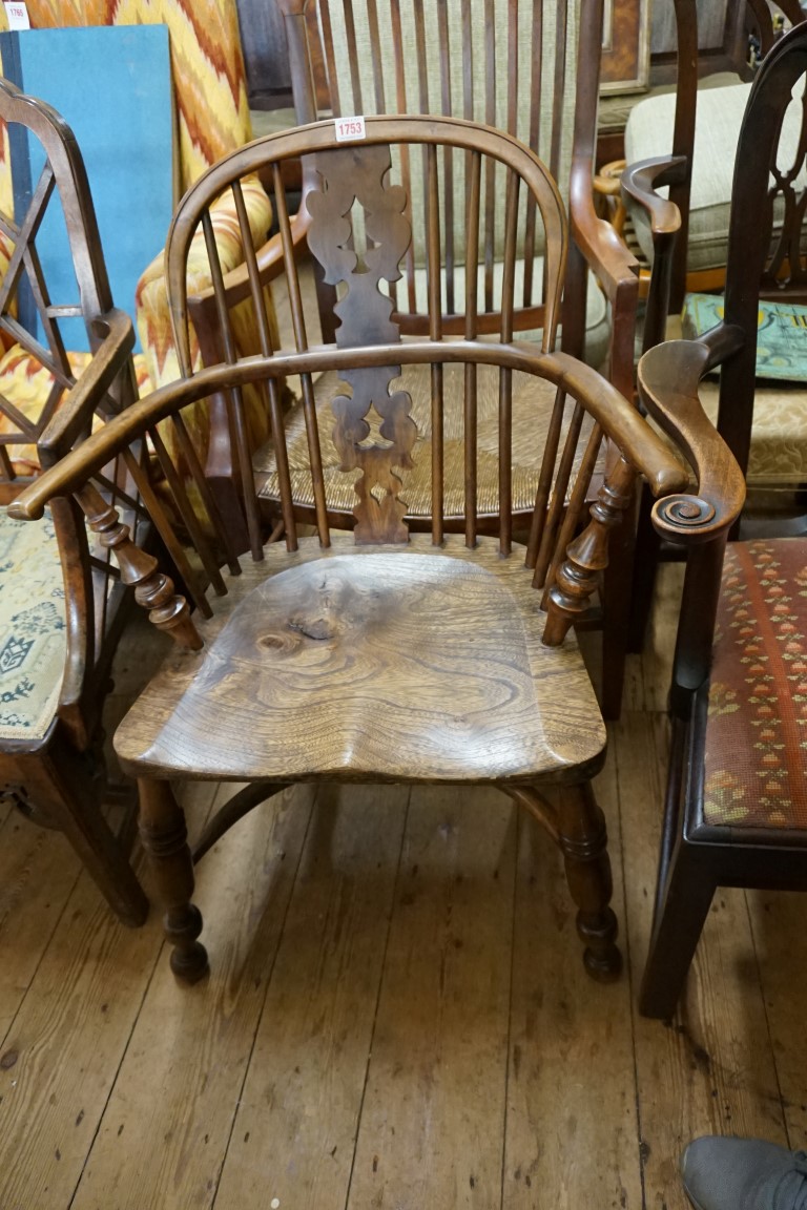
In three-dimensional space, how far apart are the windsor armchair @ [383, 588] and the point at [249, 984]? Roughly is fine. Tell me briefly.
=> Straight line: 0.5 m.
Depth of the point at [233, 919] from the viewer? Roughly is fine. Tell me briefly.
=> 1.5 m from the camera.
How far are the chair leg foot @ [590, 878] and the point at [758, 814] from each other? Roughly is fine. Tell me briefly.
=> Around 0.3 m, point to point.
